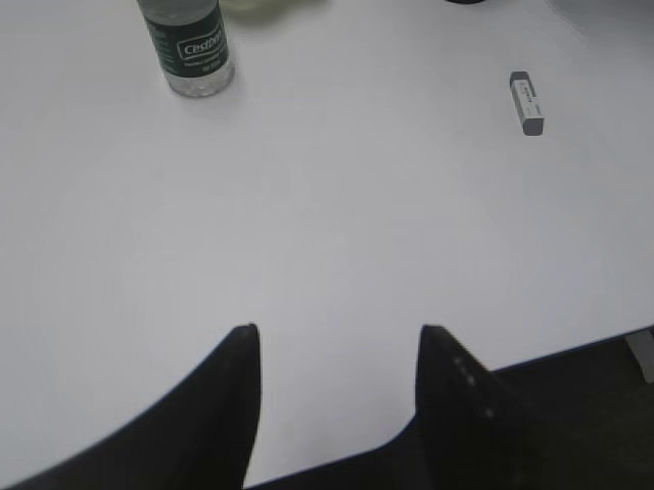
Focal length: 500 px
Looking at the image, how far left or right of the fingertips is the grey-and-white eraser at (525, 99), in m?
0.166 to the right
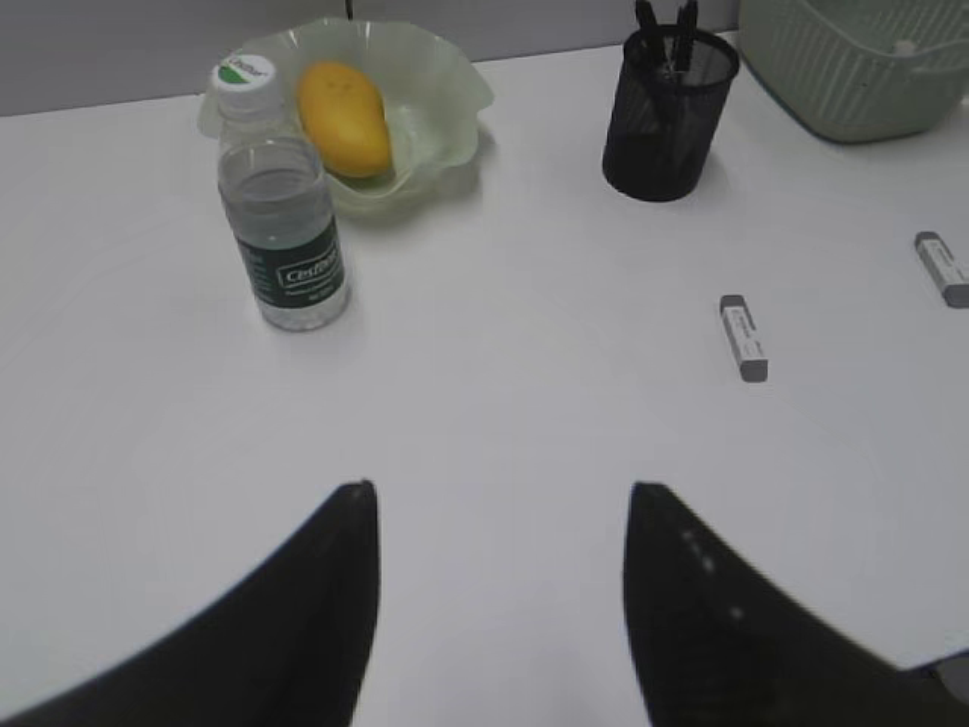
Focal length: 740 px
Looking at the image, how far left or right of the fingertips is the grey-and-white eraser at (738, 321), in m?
0.159 to the right
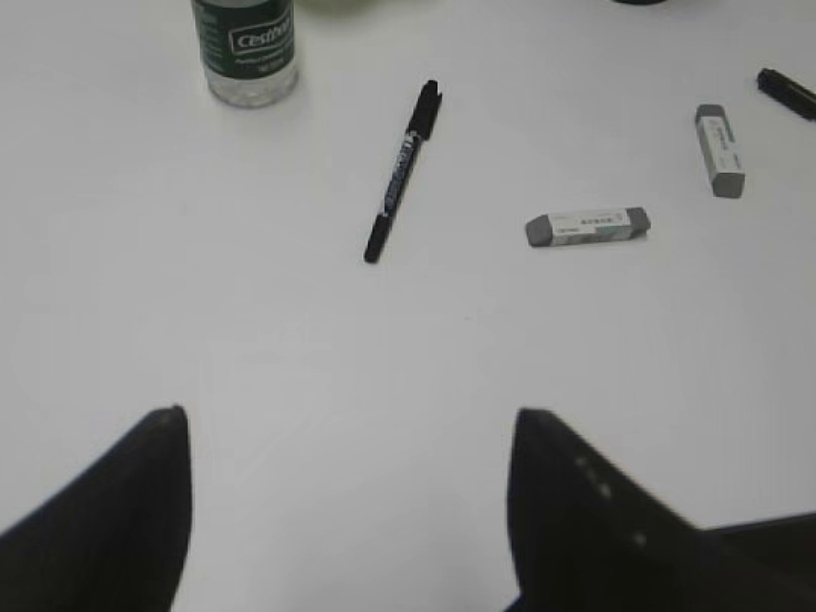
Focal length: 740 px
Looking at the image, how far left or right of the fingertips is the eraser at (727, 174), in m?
0.222 to the right
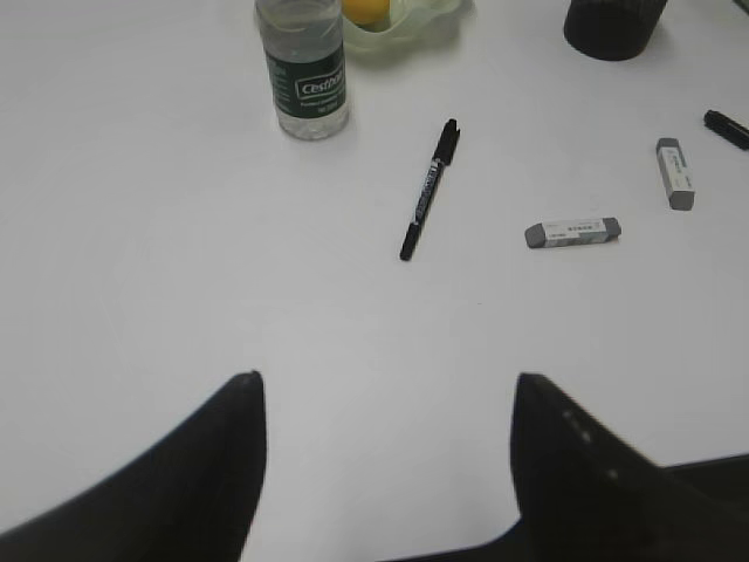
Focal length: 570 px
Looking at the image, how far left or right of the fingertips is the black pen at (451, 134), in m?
0.056 to the right
